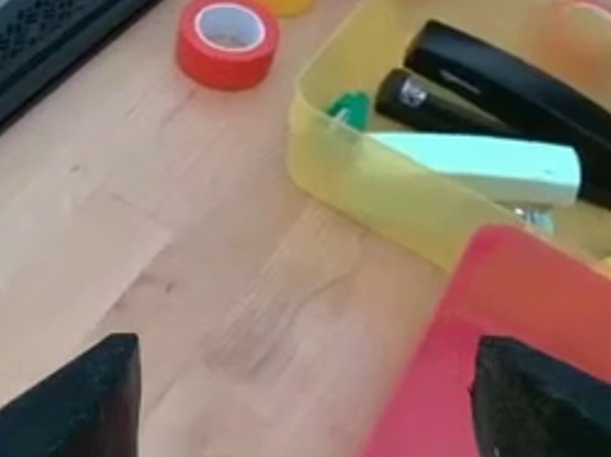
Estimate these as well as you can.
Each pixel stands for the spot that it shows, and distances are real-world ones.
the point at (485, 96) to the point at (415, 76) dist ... 4.7 cm
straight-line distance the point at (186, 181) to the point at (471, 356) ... 17.4 cm
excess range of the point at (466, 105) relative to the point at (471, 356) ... 6.4 cm
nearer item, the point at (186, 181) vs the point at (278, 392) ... The point at (278, 392)
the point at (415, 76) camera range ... 48.4 cm
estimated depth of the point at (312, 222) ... 43.1 cm
